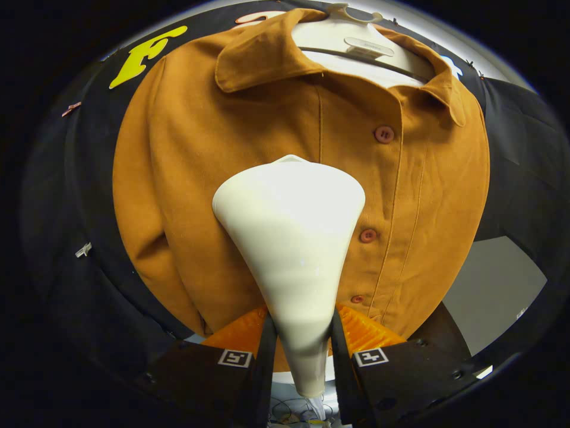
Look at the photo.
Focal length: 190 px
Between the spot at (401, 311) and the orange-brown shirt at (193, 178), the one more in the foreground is the orange-brown shirt at (193, 178).
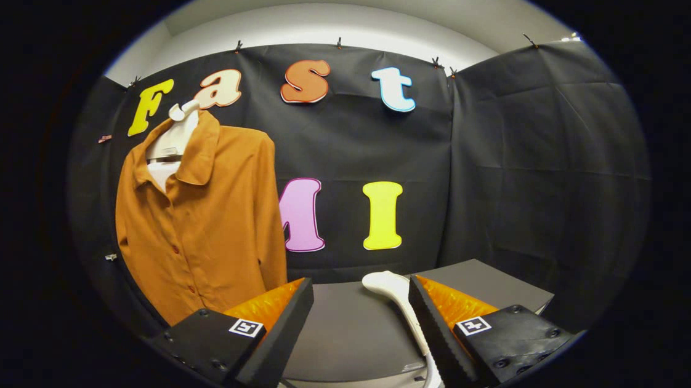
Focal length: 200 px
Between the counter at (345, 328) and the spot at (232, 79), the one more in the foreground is the counter at (345, 328).
